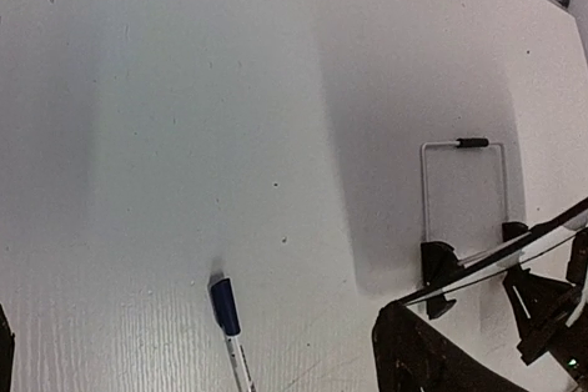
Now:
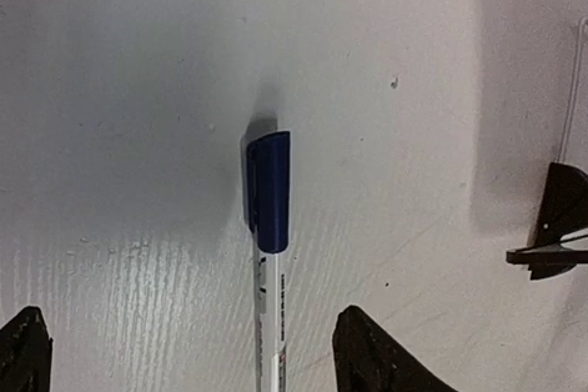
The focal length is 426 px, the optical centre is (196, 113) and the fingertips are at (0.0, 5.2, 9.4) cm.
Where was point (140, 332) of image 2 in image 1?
[175, 387]
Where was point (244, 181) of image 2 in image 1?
[212, 304]
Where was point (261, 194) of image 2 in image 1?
[221, 310]
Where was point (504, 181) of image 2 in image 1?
[383, 262]
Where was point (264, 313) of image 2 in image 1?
[236, 367]
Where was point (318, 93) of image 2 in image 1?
[242, 255]
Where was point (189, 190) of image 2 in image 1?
[186, 312]
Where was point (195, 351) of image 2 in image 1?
out of view
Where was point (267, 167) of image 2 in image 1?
[221, 298]
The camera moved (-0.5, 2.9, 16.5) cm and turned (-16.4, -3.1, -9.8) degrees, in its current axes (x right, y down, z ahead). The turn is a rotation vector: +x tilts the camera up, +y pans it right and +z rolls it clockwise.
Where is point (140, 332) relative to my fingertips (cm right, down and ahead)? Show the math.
Match in image 1: (175, 387)
Lens distortion: too large to triangulate
Depth by eye ≈ 14.3 cm
Right of the camera ≈ -2.1 cm
Down from the camera ≈ 8.1 cm
From the fingertips = (right, down, depth) − fingertips = (-2.1, 8.1, 14.3) − (0.0, 5.2, 9.4) = (-2.1, 2.9, 4.9) cm
Between the fingers? no
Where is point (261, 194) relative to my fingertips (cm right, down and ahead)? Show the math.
Match in image 1: (221, 310)
Lens distortion: large, but it mostly cancels out here
Corrected for the turn = (221, 310) rotated by (16.4, 3.1, 9.8) degrees = (220, 180)
Parallax in x = 220 − 261 = -41 px
Pixels from centre = 220 − 196 = 24 px
Depth = (focal length × move right − pixels from centre × move ahead) ÷ parallax = (426 × (-0.5) − 24 × 16.5) ÷ (-41) = (-213 − 396) ÷ (-41) = -609 ÷ (-41) = 14.9 cm
Right of the camera = (x − centre x) × depth ÷ focal length = (261 − 196) × 14.9 ÷ 426 = 2.3 cm
Down from the camera = (y − centre y) × depth ÷ focal length = (194 − 113) × 14.9 ÷ 426 = 2.8 cm
From the fingertips = (right, down, depth) − fingertips = (2.3, 2.8, 14.9) − (0.0, 5.2, 9.4) = (2.3, -2.4, 5.5) cm
Between the fingers? no
